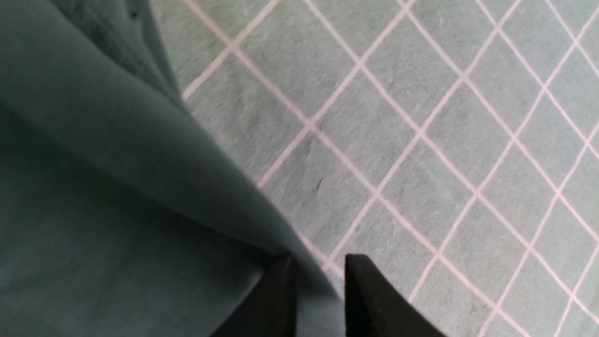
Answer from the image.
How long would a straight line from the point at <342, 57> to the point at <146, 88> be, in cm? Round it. The distance is about 9 cm.
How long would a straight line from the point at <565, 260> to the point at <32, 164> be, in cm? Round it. The distance is about 27 cm.
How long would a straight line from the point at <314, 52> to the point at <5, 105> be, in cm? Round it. The distance is about 12 cm.
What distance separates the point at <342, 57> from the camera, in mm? Roughly 201 mm from the viewpoint.
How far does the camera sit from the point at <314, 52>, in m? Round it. 0.20 m or so.
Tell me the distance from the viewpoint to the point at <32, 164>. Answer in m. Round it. 0.15 m.
